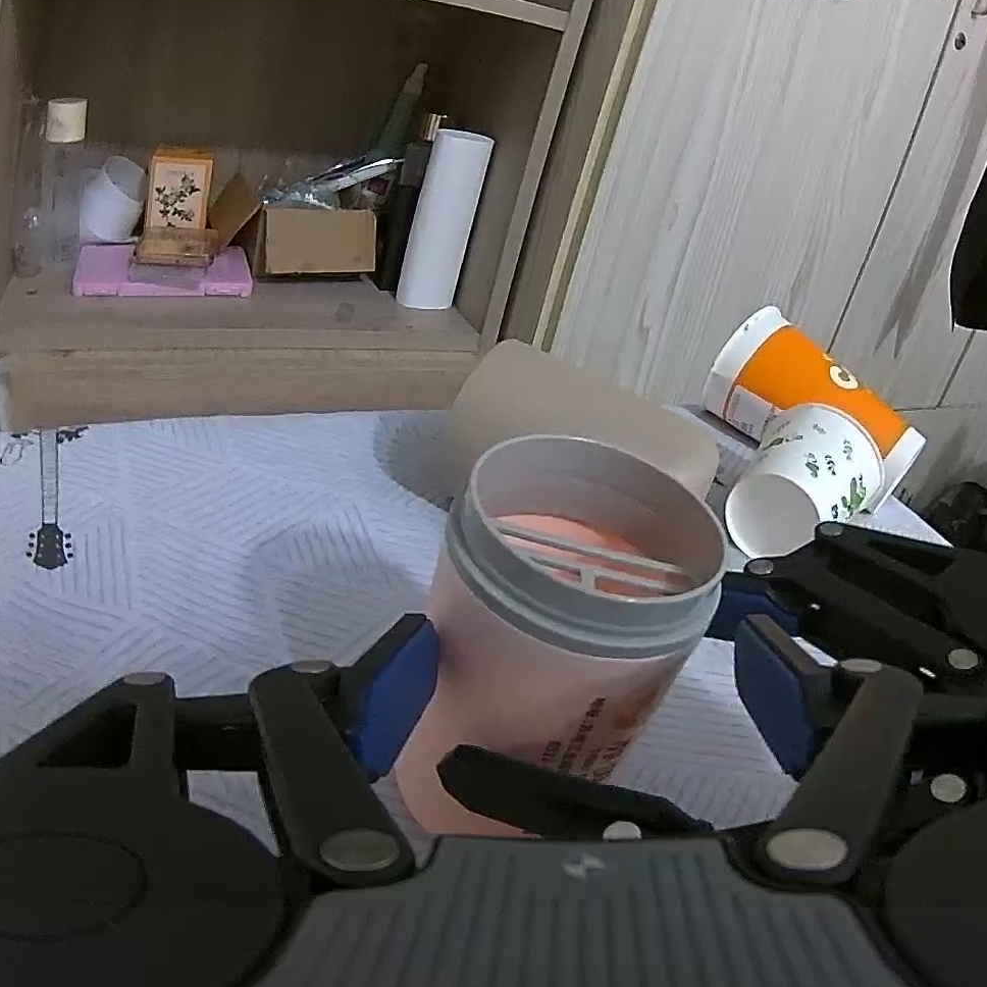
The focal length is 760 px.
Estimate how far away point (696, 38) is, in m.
0.565
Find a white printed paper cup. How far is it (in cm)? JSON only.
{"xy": [815, 469], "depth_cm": 36.1}
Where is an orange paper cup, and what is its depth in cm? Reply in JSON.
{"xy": [770, 367], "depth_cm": 46.1}
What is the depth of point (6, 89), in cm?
42.0
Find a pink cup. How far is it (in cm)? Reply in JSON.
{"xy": [577, 584], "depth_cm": 14.0}
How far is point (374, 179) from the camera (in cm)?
77.6
